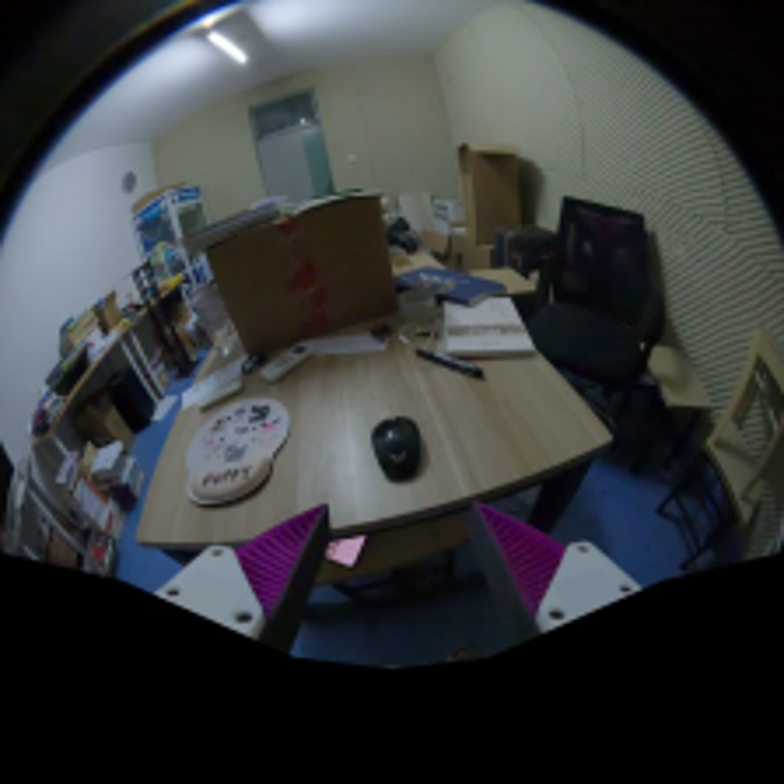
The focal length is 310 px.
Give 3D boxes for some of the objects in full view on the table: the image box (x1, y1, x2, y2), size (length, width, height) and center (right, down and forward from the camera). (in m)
- black computer mouse: [371, 416, 420, 480]; [0.076, 0.069, 0.039]; [0.009, 0.075, 0.409] m

